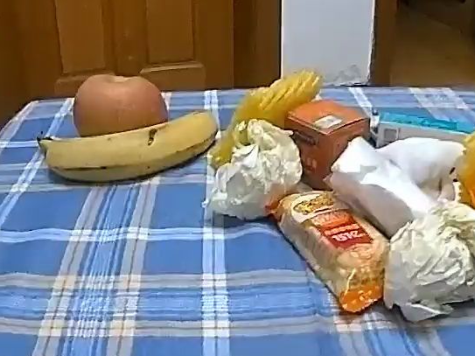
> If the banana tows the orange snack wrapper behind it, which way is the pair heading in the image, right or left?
left
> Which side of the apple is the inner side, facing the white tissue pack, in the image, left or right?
right
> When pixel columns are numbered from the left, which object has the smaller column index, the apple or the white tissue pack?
the apple
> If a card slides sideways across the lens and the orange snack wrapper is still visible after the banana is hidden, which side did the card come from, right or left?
left
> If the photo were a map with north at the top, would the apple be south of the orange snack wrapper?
no
